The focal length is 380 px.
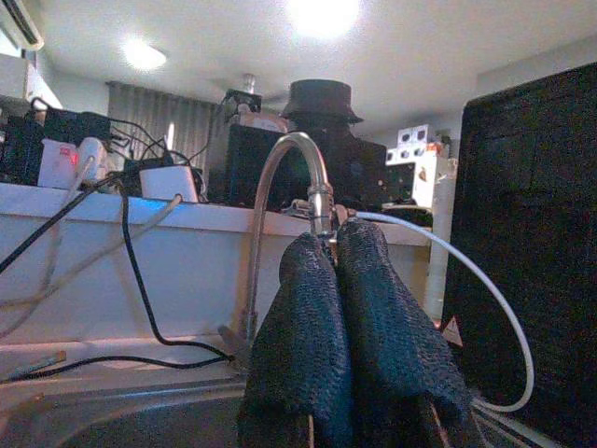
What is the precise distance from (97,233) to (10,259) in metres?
0.11

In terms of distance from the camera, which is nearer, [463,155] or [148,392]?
[148,392]

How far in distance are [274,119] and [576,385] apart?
58.4cm

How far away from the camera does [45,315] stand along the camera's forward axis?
18.29 inches

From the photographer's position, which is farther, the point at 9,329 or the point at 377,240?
the point at 9,329

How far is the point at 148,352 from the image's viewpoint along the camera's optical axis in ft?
1.68

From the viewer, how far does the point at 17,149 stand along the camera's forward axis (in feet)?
1.56

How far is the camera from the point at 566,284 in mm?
433

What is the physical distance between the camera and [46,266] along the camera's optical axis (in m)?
0.46

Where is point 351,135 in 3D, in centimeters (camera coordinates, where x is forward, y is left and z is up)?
(71.6, -9.5, 17.3)

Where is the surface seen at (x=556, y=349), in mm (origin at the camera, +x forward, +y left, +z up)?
(443, -303, -146)

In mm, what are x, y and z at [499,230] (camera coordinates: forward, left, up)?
(499, -264, -5)

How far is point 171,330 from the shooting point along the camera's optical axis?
52.6cm

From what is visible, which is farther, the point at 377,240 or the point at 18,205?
the point at 18,205

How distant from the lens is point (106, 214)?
18.50 inches

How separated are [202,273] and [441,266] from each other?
36.3 cm

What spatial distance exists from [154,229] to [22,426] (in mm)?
251

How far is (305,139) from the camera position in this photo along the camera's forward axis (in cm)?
38.3

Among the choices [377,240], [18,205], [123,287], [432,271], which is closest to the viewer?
[377,240]

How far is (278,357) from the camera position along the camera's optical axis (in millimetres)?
62

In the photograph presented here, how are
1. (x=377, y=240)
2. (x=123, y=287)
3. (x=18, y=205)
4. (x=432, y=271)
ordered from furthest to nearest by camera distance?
(x=432, y=271) > (x=123, y=287) > (x=18, y=205) > (x=377, y=240)

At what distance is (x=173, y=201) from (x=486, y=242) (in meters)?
0.42

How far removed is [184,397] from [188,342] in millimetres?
74
